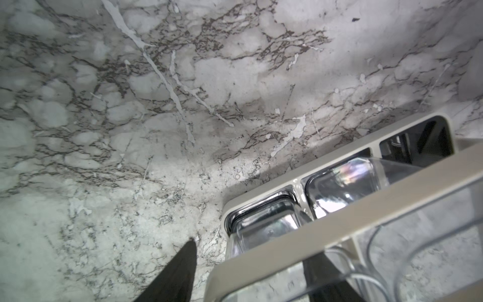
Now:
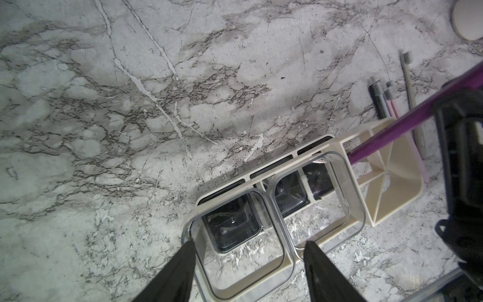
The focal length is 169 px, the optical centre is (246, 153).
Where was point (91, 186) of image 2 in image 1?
[60, 167]
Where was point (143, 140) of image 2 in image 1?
[125, 109]
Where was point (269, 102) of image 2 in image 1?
[324, 63]
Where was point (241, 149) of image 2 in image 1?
[268, 137]
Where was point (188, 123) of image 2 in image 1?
[191, 89]
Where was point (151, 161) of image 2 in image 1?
[137, 141]
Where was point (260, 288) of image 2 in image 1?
out of view
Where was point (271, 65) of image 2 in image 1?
out of view
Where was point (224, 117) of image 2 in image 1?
[248, 84]
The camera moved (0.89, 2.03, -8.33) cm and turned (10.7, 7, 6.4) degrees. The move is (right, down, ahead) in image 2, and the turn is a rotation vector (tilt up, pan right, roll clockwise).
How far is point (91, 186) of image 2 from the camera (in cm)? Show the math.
In image 1: (60, 167)
Lens distortion: small
With the camera's turn undone = (60, 167) rotated by (-10.7, -7, -6.4) degrees = (0, 232)
Parallax in x = 0 - 91 = -91 px
Pixels from centre = 0 - 246 = -246 px
Depth = (focal length * move right - pixels from centre * move ahead) / parallax = (169 * 0.89 - (-246) * (-8.33)) / (-91) = (150.41 - 2049.18) / (-91) = -1898.77 / (-91) = 20.9 cm
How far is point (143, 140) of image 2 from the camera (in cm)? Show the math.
In image 1: (125, 109)
Lens distortion: small
With the camera's turn undone = (125, 109) rotated by (-10.7, -7, -6.4) degrees = (91, 155)
Parallax in x = 91 - 143 = -52 px
Pixels from centre = 91 - 246 = -155 px
Depth = (focal length * move right - pixels from centre * move ahead) / parallax = (169 * 0.89 - (-155) * (-8.33)) / (-52) = (150.41 - 1291.15) / (-52) = -1140.74 / (-52) = 21.9 cm
